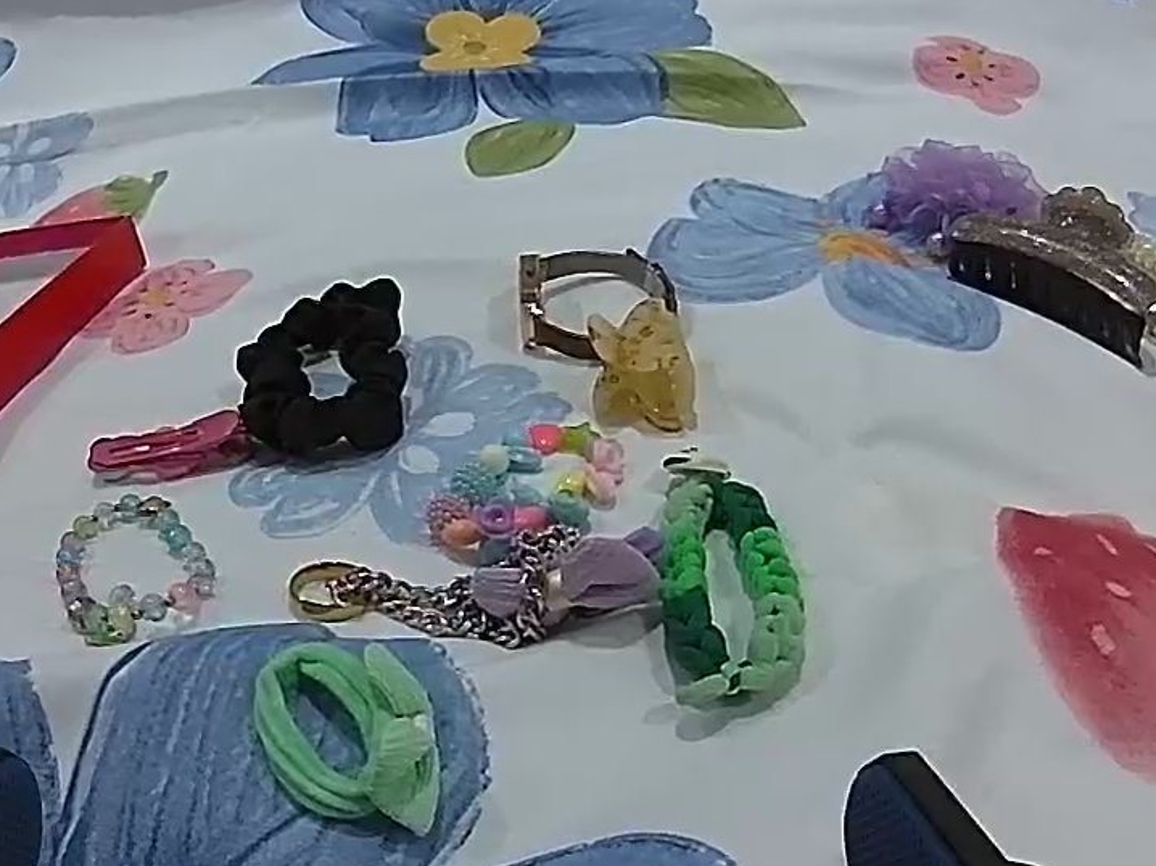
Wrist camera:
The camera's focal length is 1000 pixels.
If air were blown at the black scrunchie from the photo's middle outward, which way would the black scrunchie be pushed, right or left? left
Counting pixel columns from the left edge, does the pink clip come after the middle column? no
